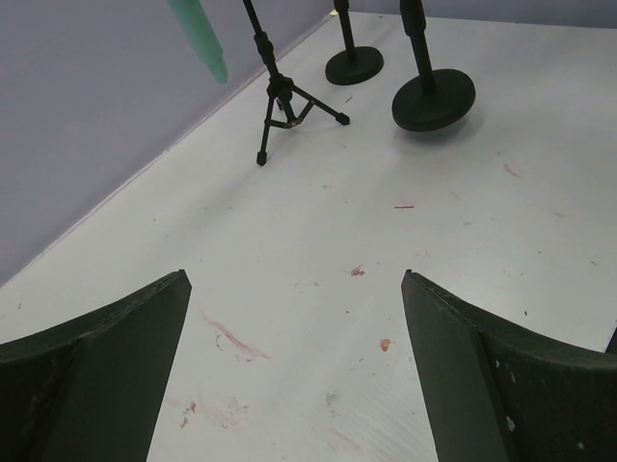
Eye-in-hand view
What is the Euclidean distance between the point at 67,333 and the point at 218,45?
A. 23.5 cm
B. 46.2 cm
B
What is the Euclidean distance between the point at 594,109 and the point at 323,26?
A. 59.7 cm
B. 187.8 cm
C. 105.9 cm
A
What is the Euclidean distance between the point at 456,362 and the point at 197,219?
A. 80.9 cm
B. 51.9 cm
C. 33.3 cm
B
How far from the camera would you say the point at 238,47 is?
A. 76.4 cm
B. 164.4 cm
A
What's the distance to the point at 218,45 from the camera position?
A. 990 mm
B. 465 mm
B
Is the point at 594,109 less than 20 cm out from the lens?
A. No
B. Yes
A
